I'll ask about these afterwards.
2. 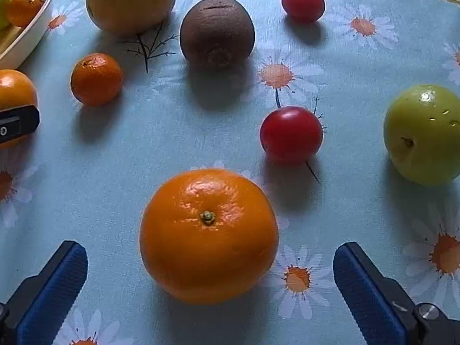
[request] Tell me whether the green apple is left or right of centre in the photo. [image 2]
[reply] right
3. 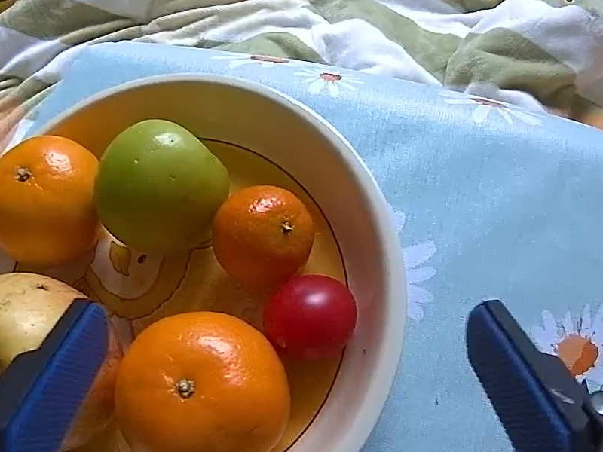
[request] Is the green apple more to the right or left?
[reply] left
